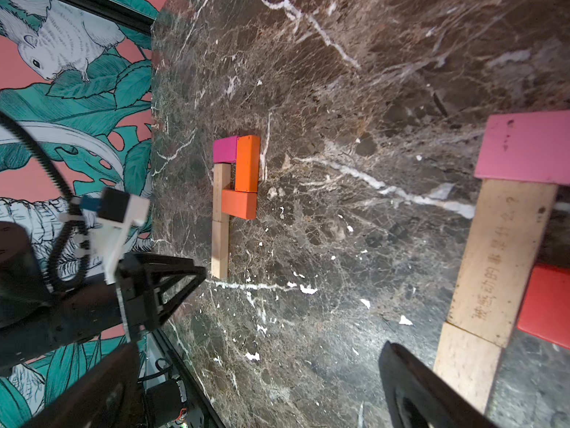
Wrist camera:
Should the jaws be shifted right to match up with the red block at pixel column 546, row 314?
Yes
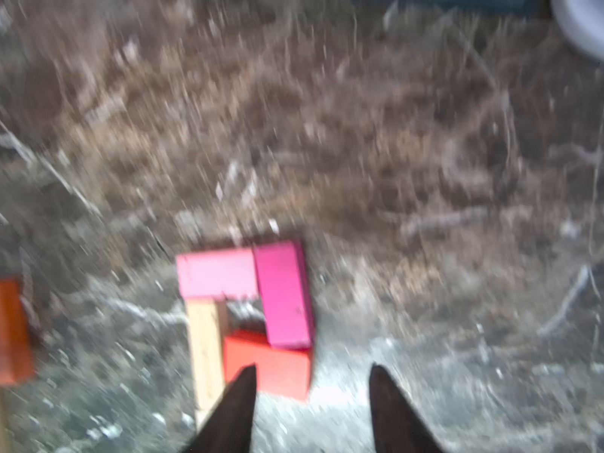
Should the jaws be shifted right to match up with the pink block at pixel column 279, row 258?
No
